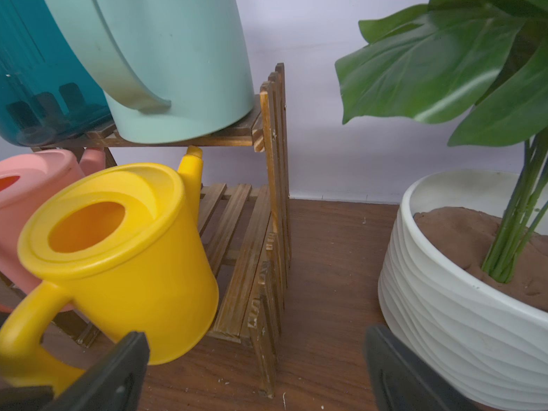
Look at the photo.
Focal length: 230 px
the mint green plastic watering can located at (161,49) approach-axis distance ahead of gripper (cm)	10.6
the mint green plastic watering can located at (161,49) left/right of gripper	left
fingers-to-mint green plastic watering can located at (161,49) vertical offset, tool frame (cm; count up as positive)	+10.4
